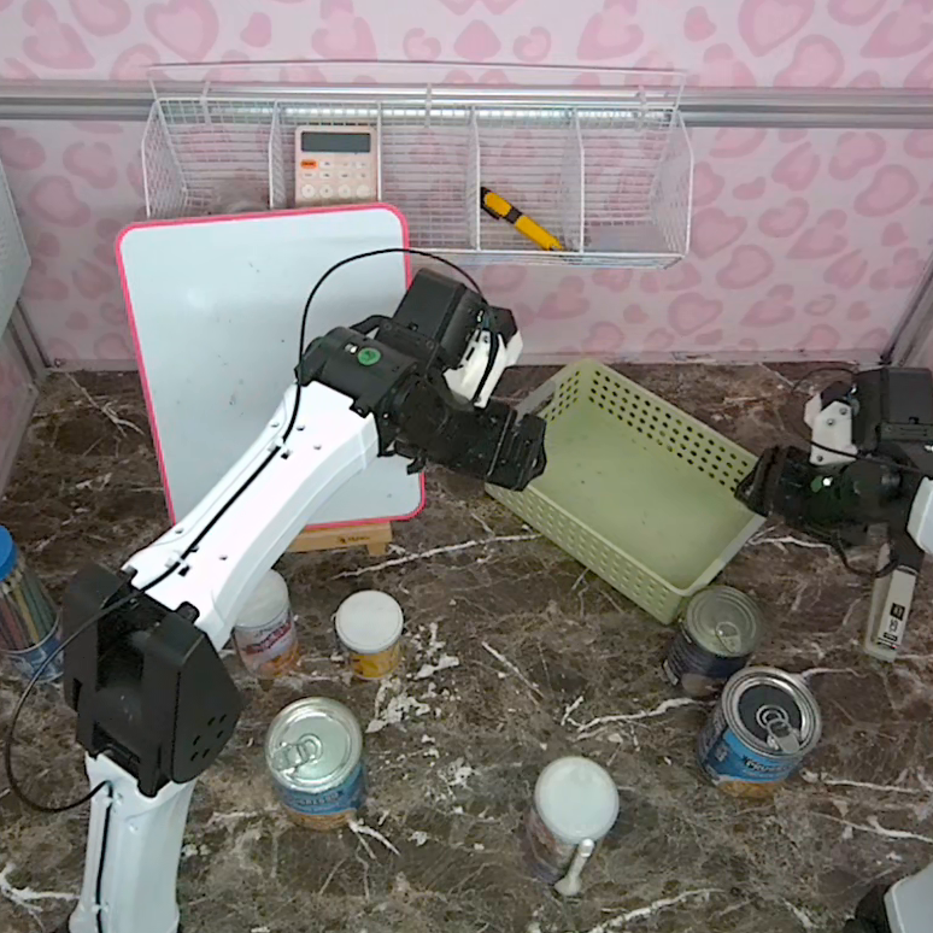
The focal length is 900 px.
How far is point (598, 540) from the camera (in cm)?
95.6
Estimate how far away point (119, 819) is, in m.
0.569
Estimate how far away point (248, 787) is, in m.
0.876
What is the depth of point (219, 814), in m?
0.856
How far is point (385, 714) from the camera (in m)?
0.922
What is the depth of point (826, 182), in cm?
106.7
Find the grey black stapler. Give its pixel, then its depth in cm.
(891, 606), 95.1 cm
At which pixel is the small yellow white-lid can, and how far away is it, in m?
(370, 625), 0.907 m
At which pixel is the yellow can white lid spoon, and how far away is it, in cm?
(574, 798), 73.3 cm
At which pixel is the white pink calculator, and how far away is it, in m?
(332, 164), 0.964 m
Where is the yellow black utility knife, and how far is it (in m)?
(500, 206), 1.001 m
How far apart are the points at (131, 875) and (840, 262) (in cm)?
105.4
